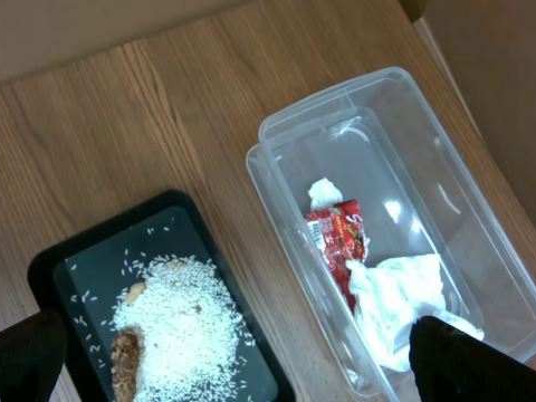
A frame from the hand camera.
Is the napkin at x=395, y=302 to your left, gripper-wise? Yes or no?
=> No
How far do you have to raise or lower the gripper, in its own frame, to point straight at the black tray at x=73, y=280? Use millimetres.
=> Down 182 mm
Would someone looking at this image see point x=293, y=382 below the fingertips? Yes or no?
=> Yes
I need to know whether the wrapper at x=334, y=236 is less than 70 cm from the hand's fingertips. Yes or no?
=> Yes
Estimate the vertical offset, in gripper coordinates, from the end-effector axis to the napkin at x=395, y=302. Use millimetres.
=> Down 207 mm
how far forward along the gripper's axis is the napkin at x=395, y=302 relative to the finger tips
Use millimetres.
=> Approximately 245 mm
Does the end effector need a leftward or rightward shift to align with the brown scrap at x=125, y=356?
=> Left
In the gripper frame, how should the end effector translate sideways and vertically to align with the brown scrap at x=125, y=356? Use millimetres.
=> Left 118 mm / down 233 mm
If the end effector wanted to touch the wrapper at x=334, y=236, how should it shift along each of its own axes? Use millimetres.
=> Right 103 mm / down 138 mm / forward 274 mm
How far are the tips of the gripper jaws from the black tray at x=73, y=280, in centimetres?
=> Approximately 36.0 cm
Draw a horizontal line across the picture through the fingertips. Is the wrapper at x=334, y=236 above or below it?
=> Above
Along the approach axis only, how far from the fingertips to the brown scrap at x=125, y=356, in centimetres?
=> Approximately 19.2 cm
